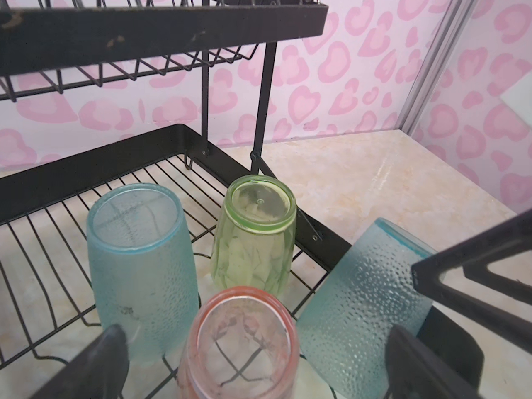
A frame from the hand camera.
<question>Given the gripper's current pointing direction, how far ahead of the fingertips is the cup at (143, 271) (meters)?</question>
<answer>around 0.064m</answer>
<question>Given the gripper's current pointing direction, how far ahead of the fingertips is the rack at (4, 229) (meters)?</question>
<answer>around 0.187m</answer>
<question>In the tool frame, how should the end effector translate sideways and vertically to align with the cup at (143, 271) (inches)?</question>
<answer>2.6in to the left; 1.3in down</answer>
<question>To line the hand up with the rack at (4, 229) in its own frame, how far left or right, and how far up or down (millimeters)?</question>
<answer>272mm to the left; 93mm down</answer>
